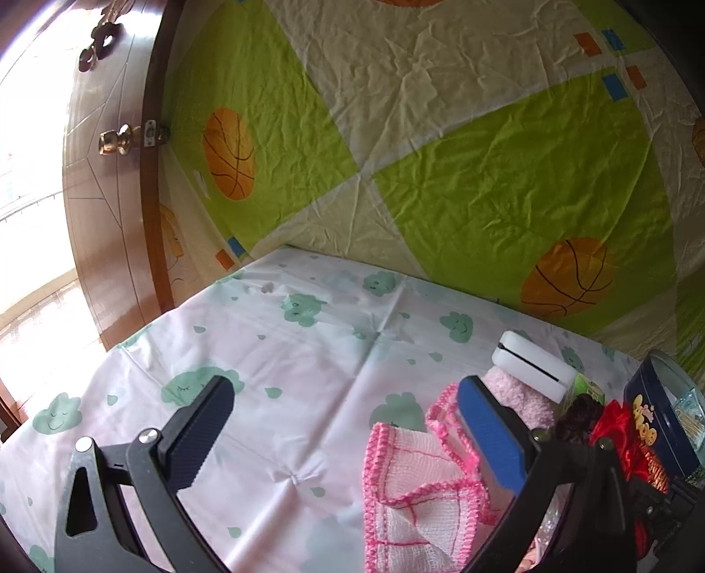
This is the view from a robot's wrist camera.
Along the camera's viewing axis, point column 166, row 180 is 46.1 centimeters out.
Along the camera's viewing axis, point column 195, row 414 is 7.7 centimeters out.
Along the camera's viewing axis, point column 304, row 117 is 29.6 centimeters out.
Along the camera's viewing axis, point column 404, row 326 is 29.0 centimeters out.
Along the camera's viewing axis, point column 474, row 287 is 34.9 centimeters out.
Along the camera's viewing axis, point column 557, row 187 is 22.3 centimeters out.
